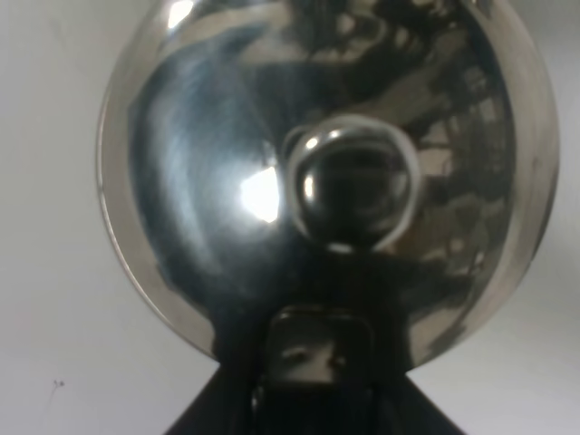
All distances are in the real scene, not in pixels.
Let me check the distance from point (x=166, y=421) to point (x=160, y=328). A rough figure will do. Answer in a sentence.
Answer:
The distance from point (x=166, y=421) to point (x=160, y=328) is 45 millimeters.
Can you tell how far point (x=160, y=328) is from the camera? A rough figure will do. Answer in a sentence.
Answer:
Point (x=160, y=328) appears at a camera distance of 280 millimeters.
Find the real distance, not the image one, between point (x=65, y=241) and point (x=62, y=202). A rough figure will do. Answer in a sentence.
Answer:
Measured point to point, point (x=65, y=241) and point (x=62, y=202) are 19 millimeters apart.
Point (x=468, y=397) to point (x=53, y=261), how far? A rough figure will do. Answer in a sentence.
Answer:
As the crow flies, point (x=468, y=397) to point (x=53, y=261) is 203 millimeters.
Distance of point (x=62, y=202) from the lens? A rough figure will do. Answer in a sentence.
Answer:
The depth of point (x=62, y=202) is 268 millimeters.
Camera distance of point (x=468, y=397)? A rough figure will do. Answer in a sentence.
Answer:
Relative to the camera, point (x=468, y=397) sits at a depth of 258 millimeters.
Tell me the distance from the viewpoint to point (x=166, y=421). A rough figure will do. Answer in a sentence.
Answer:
The distance from the camera to point (x=166, y=421) is 273 millimeters.
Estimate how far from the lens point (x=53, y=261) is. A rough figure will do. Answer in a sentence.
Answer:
The camera is separated from point (x=53, y=261) by 260 millimeters.
